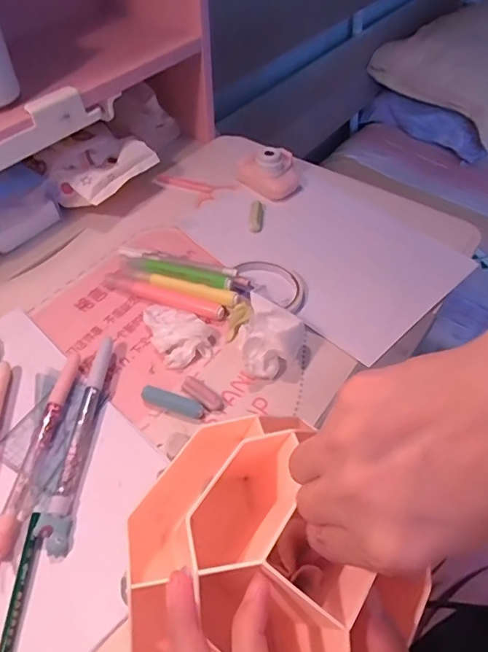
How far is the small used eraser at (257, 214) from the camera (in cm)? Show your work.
Edge pixels: (258, 200), (254, 233)
Physical size ≈ 4.1 cm
Size in pixels = sqrt((258 - 254)^2 + (233 - 200)^2) = 33 px
Focal length ≈ 470 px
Distance from the camera = focal length * physical size / size in pixels = 470 * 4.1 / 33 = 58.4 cm
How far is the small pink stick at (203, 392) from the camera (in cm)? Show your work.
Edge pixels: (184, 379), (223, 410)
Physical size ≈ 4.3 cm
Size in pixels = sqrt((223 - 184)^2 + (410 - 379)^2) = 50 px
Distance from the camera = focal length * physical size / size in pixels = 470 * 4.3 / 50 = 40.4 cm
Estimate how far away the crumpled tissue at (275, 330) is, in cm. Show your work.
Edge pixels: (261, 295), (261, 379)
Physical size ≈ 7.6 cm
Size in pixels = 379 - 295 = 84 px
Distance from the camera = focal length * physical size / size in pixels = 470 * 7.6 / 84 = 42.5 cm
